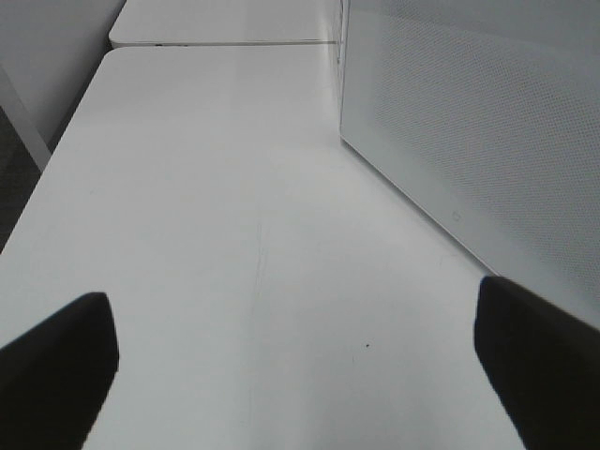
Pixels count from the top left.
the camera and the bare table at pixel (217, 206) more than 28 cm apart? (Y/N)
Y.

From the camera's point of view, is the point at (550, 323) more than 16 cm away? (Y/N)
N.

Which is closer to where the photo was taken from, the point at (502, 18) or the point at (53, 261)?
The point at (502, 18).

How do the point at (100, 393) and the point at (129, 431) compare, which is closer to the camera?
The point at (100, 393).

